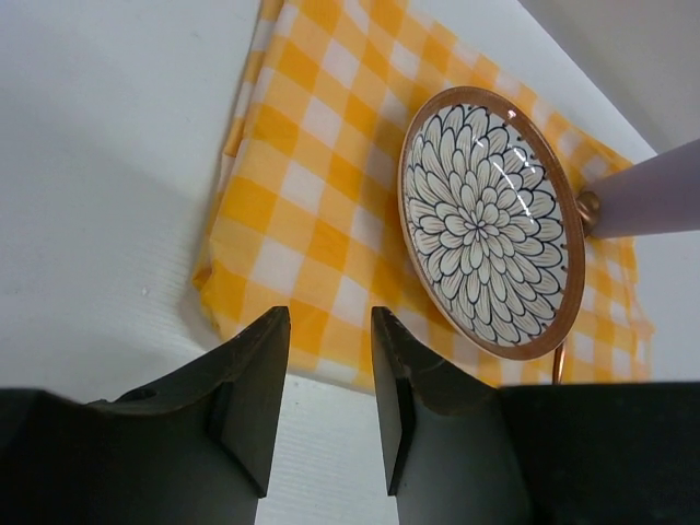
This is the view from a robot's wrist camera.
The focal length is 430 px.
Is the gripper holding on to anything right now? No, its jaws are open with nothing between them.
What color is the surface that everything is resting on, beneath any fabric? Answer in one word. White
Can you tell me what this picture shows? A dish with a dark-outlined petal pattern and a brown rim sits on a yellow-orange and white checkered cloth, with part of a purple object at the right and black gripper jaws in the foreground.
Is point (365, 373) less than 10 centimetres from the camera? Reply YES or NO. NO
